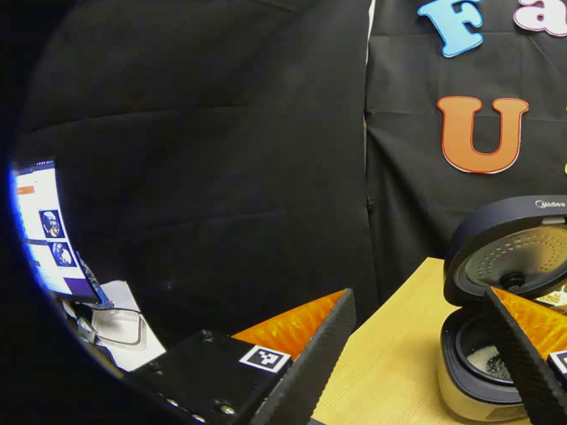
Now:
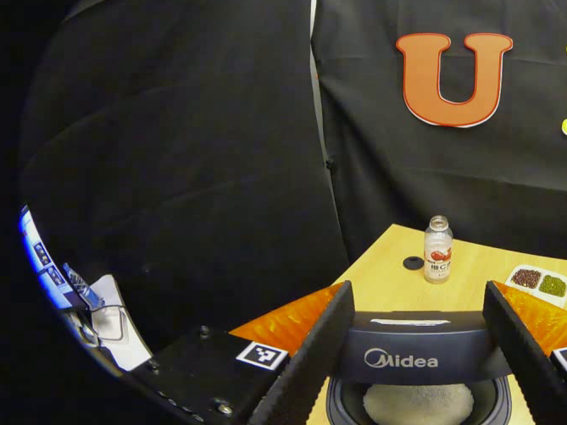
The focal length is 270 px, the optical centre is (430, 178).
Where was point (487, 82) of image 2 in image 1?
[510, 138]
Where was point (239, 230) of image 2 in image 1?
[282, 255]
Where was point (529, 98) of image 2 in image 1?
[540, 149]
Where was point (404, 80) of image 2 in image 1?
[443, 135]
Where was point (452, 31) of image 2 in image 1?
[482, 96]
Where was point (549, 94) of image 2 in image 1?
[554, 145]
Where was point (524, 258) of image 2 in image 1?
hidden
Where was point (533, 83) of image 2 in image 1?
[543, 137]
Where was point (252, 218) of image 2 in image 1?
[297, 246]
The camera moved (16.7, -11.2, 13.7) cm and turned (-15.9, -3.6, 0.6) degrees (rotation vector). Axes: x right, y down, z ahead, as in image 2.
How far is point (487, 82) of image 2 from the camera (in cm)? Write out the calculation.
Match in image 1: (510, 138)
Lens distortion: too large to triangulate
Estimated depth ~ 63.5 cm
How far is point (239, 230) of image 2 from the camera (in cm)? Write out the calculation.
Match in image 1: (282, 255)
Lens distortion: too large to triangulate
Estimated depth ~ 64.9 cm
